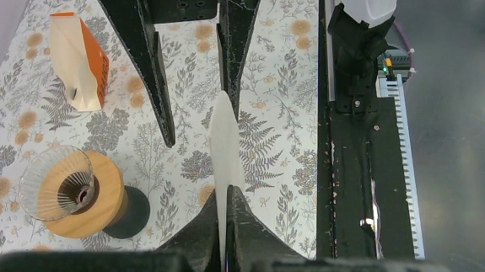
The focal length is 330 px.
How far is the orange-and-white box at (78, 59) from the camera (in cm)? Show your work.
Actual size ≈ 17.9 cm
Edge pixels: (78, 16), (78, 109)
Size in the image = 109 - 16 = 93 px
Depth = focal length × actual size / size in the image = 330 × 17.9 / 93 = 63.5 cm
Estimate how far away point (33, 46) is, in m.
0.757
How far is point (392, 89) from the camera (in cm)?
58.8
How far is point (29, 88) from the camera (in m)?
0.712
